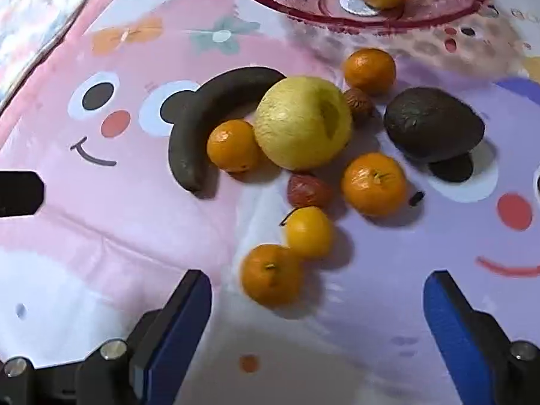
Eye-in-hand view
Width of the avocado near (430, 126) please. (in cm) roughly 6.4 cm
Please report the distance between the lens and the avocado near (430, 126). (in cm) roughly 24.4 cm
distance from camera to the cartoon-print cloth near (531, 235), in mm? roughly 248 mm
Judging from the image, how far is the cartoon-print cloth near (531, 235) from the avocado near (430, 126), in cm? roughly 11.8 cm
